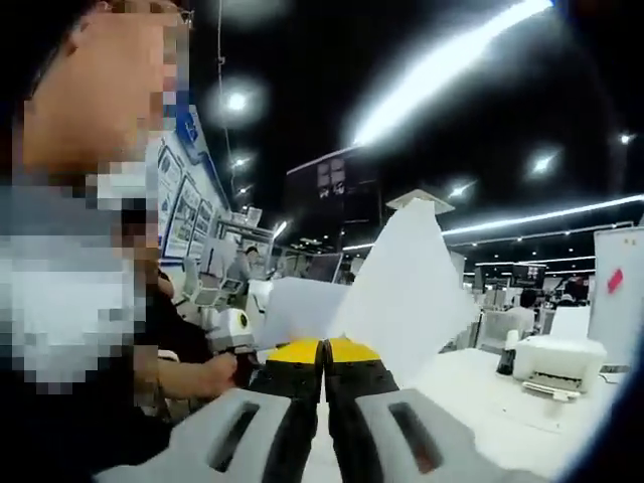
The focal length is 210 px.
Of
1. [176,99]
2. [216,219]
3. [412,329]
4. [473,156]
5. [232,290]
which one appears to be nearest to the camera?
[412,329]

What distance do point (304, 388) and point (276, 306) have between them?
0.278m

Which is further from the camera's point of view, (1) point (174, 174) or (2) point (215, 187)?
(2) point (215, 187)

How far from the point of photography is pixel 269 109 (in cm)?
223.1

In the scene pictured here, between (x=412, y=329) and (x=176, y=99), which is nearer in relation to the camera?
(x=412, y=329)

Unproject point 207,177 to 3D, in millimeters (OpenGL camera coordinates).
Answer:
(-1925, 1118, -3045)

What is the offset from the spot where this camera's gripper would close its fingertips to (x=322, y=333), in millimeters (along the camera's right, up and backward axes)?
(-12, -82, -179)

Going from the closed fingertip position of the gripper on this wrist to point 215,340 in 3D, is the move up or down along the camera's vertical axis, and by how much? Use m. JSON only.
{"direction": "down", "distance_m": 0.088}

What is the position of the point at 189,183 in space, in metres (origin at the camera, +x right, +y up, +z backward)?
(-1.793, 0.818, -2.360)

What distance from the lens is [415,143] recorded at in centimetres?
231.0

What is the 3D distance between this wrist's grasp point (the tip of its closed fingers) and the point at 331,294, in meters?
0.204

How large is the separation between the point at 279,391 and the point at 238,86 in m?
2.757

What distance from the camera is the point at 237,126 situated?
256.1 centimetres

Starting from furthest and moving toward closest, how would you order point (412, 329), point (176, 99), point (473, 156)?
point (473, 156)
point (176, 99)
point (412, 329)

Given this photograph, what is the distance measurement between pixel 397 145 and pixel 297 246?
3.561m

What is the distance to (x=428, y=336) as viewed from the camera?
5.87 inches

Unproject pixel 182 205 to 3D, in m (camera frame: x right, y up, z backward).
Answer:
(-1.847, 0.509, -2.316)

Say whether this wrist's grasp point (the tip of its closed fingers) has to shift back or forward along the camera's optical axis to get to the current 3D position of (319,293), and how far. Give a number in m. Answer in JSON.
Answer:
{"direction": "forward", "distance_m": 0.207}

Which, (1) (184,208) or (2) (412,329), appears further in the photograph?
(1) (184,208)

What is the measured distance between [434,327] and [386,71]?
2.169 meters

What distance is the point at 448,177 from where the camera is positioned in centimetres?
271.9

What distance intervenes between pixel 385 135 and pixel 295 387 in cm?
279.4

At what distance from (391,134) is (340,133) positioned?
0.662m

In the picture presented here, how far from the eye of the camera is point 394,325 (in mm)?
149

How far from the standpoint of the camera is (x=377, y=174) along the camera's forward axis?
0.761 metres

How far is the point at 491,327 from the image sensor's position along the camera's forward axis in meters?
1.571

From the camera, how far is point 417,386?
476 mm
